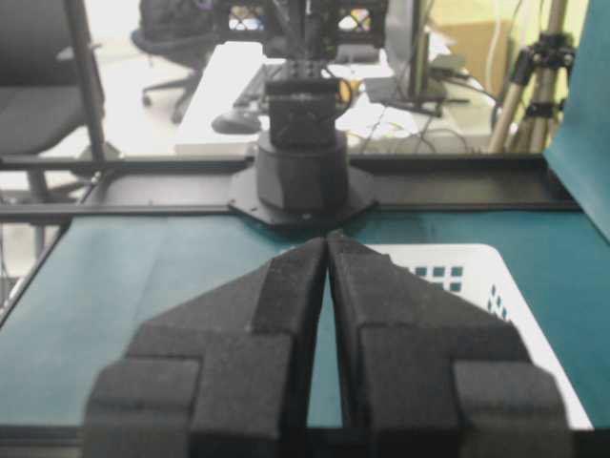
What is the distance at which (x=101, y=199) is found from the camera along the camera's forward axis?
86.7 cm

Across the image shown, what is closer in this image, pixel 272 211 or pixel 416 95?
pixel 272 211

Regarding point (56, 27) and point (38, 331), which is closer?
point (38, 331)

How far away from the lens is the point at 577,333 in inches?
24.05

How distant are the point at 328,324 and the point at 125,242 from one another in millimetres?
292

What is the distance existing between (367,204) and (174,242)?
0.842ft

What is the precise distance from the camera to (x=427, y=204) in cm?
84.6

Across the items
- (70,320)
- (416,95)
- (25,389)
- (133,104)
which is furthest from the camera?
(133,104)

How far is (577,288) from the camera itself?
67.9 cm

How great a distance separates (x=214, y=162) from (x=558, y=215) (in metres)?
0.506

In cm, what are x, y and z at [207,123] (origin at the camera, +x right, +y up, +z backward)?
(-20.7, 25.2, -136.8)

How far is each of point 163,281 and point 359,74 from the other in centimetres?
113.6

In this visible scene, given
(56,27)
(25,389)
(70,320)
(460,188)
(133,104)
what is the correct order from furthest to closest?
(133,104) → (56,27) → (460,188) → (70,320) → (25,389)

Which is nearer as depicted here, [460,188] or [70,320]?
[70,320]

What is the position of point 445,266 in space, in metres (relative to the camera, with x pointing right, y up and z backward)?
(0.135, -0.027, -0.580)

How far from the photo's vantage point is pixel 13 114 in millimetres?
2439

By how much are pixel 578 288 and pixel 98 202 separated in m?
0.617

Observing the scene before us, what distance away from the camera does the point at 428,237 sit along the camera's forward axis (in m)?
0.773

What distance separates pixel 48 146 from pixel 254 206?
167.0cm

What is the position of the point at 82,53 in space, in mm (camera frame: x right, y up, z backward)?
(-330, 277, -933)

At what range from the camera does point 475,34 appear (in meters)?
2.449

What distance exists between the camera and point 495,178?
0.933 meters

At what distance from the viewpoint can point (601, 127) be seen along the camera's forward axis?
2.555 feet
